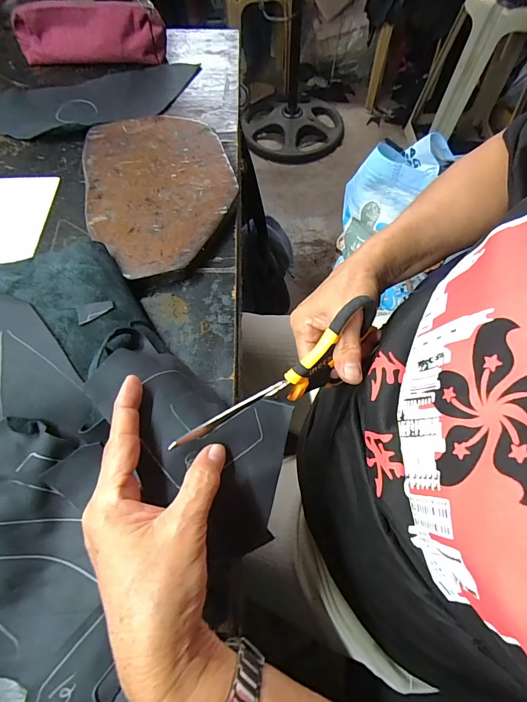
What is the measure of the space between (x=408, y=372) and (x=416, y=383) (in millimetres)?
12

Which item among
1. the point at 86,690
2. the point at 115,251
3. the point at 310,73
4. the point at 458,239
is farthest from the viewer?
the point at 310,73

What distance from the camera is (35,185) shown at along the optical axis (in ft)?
1.526

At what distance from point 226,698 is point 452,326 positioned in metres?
0.229

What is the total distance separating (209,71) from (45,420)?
595 mm

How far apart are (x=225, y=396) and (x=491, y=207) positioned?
0.958 feet

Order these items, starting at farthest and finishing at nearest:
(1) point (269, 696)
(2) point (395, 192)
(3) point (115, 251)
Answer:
(2) point (395, 192), (3) point (115, 251), (1) point (269, 696)

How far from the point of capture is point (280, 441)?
26.5 cm

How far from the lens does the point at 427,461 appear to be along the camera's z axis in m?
0.208

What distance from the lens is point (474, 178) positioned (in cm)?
31.7

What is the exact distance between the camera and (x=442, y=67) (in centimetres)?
128.8

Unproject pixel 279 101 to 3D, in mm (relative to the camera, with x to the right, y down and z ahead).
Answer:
(75, -1176, 1652)

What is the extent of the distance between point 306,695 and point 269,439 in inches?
5.49

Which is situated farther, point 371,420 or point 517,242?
point 371,420

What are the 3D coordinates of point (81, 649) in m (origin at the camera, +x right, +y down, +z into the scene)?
(-0.116, 0.191, 0.245)

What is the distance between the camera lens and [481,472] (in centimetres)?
17.9

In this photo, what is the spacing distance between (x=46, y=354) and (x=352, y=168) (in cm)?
153.7

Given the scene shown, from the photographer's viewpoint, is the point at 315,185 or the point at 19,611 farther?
the point at 315,185

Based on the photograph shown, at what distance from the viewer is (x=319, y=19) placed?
56.73 inches

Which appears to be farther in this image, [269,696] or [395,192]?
[395,192]

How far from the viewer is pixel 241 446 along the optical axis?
258 mm

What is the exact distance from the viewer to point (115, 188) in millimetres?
427

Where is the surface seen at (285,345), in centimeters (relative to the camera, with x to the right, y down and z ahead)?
(3.1, -0.9, 50.7)
